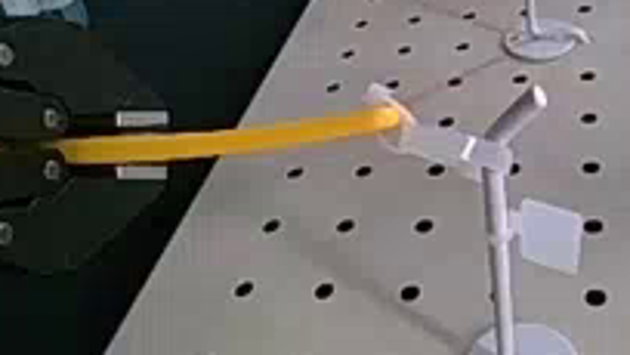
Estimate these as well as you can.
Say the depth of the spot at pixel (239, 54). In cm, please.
39.3 centimetres, roughly.
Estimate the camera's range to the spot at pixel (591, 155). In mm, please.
It's about 233 millimetres away.
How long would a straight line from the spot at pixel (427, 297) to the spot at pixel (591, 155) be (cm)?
roughly 8.4 centimetres
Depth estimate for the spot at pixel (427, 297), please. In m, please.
Estimated at 0.209 metres.
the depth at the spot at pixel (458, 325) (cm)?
Somewhere near 19.8 centimetres.
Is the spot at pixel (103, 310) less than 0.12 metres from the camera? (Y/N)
N
